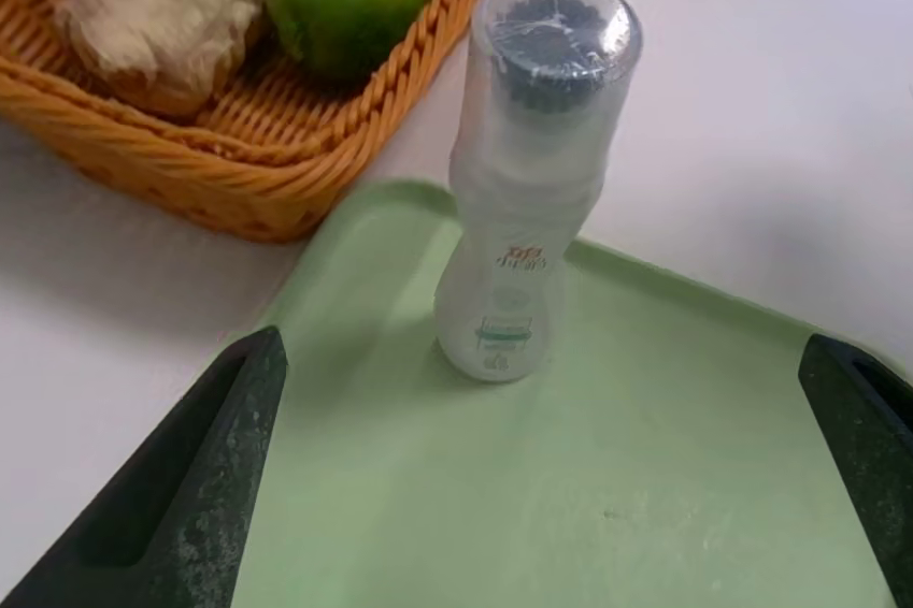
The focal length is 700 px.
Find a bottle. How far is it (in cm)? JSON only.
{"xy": [557, 33], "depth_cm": 15.1}
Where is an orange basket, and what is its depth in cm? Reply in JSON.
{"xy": [251, 168], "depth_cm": 20.8}
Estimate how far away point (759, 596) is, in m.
0.249
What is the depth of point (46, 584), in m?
0.071
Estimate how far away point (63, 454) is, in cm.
25.2
